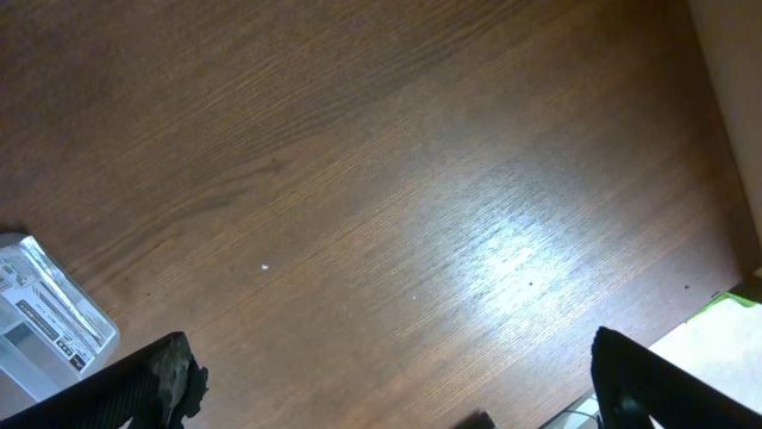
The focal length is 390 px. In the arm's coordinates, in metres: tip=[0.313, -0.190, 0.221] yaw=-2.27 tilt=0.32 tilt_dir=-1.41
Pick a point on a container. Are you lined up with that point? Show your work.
Container: pixel (60, 334)
Going straight down, the gripper lands at: (320, 203)
Offset right in the image ≈ -0.168 m
Offset up in the image ≈ -0.071 m
Image right, in the arm's axes = (cos(yaw), sin(yaw)) = (cos(-2.27), sin(-2.27)) = (-0.644, -0.765)
Image up, in the arm's axes = (-sin(yaw), cos(yaw)) = (0.765, -0.644)
Move = offset right × image right + offset up × image up = -0.168 × (-0.644, -0.765) + (-0.071) × (0.765, -0.644) = (0.054, 0.174) m
Target = tip + move = (0.313, -0.190) + (0.054, 0.174) = (0.367, -0.016) m
Distance to move = √(0.054² + 0.174²) = 0.182 m
Lined up (within 0.02 m)? 0.182 ≥ 0.02, so no
